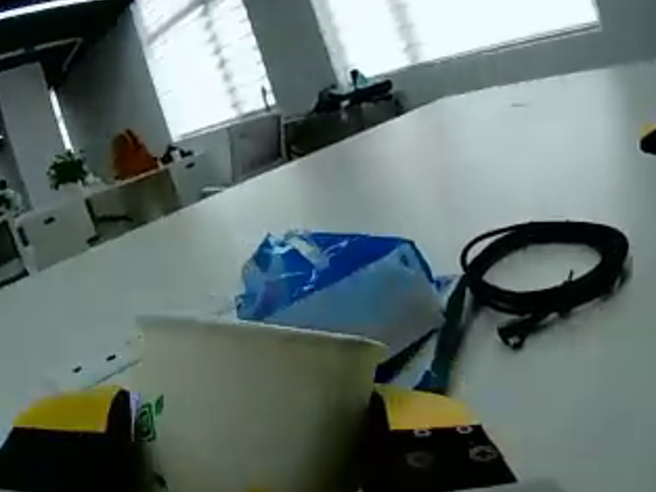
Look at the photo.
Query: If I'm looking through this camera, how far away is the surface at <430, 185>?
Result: 616 millimetres.
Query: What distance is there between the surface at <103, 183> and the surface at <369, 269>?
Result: 3698 millimetres.
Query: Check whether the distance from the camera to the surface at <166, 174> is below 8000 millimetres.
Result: Yes.
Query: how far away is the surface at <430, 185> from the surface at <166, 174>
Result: 2968 millimetres.
